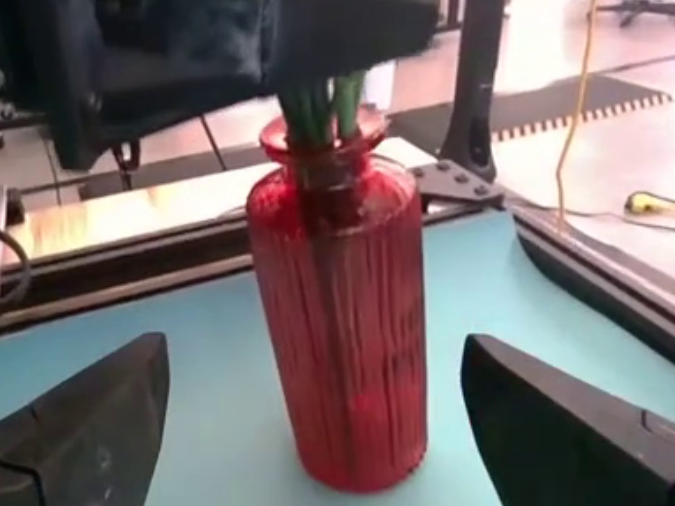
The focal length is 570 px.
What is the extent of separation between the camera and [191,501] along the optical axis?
203mm

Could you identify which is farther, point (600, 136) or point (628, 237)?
point (600, 136)

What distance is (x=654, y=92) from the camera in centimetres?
335.6

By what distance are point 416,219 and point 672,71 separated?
13.335ft

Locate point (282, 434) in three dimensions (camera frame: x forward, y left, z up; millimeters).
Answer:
(231, 23, -75)

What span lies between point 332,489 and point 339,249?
0.102 metres

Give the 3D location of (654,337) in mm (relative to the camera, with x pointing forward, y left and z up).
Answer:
(274, -141, -38)

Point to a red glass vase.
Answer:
(337,325)

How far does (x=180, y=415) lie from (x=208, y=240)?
0.128 meters

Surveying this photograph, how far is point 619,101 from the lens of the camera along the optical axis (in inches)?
126.78

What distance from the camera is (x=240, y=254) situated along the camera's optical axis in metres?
0.338

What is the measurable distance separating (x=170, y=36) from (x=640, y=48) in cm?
437.7

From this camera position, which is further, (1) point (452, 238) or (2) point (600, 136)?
(2) point (600, 136)

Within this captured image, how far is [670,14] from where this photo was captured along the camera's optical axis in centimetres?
405.7

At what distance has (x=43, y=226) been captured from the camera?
0.376 meters

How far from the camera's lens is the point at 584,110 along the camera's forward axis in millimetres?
3120

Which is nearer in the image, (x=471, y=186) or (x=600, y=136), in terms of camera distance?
(x=471, y=186)

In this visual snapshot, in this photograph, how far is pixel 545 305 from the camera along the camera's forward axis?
30.4 centimetres
